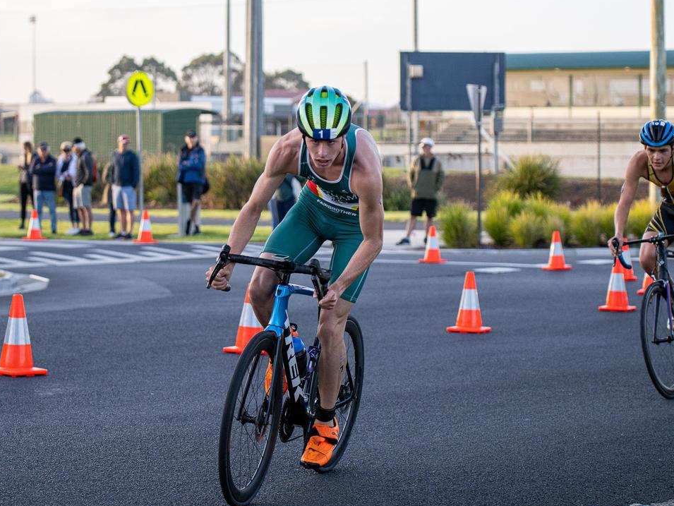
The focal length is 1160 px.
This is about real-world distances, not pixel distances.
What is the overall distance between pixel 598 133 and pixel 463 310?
20865 mm

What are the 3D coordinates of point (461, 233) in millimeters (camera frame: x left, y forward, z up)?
(-2301, 21582, 353)

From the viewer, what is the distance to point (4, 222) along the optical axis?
26.9 metres

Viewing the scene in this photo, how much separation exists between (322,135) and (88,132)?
135 ft

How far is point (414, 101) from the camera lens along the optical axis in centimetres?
3591

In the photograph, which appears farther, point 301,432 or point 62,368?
point 62,368

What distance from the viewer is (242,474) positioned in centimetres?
526

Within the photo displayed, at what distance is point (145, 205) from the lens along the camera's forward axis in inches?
1373

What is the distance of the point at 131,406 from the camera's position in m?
7.60

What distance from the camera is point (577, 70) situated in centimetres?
5326

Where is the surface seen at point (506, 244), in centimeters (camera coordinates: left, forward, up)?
(-319, 2192, 16)

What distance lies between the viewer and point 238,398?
512 cm

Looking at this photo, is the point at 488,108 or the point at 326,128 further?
the point at 488,108

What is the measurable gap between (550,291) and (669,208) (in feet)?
20.1

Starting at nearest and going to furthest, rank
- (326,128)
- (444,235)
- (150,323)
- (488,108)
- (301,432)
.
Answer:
(326,128) → (301,432) → (150,323) → (444,235) → (488,108)

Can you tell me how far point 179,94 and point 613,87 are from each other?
30.9 meters

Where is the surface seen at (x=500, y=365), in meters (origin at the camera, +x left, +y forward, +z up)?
(-1.30, 9.32, -0.90)

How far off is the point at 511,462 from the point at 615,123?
140 feet

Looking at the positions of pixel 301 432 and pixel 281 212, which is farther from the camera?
pixel 281 212

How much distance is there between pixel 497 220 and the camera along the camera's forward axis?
71.2ft

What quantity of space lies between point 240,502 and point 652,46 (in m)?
19.4

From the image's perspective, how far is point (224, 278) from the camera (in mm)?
5441

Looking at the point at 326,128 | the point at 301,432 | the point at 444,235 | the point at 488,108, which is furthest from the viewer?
the point at 488,108
